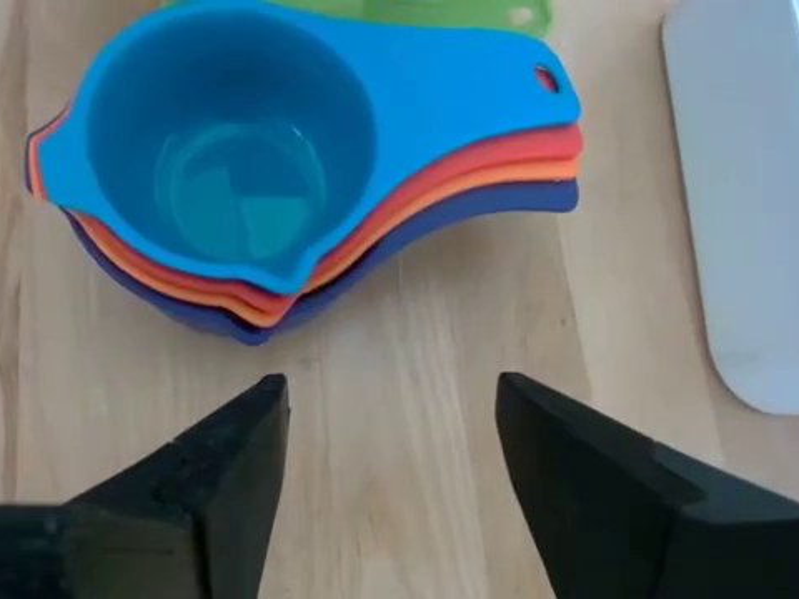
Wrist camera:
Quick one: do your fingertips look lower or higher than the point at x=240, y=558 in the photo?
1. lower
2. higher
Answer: 2
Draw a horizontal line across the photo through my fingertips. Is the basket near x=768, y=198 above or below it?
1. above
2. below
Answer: 1
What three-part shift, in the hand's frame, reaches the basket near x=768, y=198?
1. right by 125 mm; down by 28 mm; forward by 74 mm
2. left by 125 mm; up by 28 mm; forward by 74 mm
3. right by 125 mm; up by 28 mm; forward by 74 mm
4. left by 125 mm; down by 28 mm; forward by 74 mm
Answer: 3
